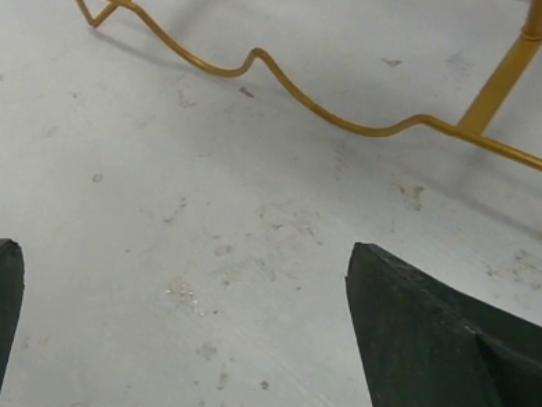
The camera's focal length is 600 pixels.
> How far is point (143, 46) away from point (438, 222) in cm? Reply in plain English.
The Euclidean distance from point (143, 46) to point (438, 222) measures 23.9 centimeters.
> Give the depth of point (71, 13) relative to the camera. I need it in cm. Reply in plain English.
The camera is separated from point (71, 13) by 45.6 centimeters.
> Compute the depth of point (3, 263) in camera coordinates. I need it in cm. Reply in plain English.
Point (3, 263) lies at roughly 12.8 centimeters from the camera.
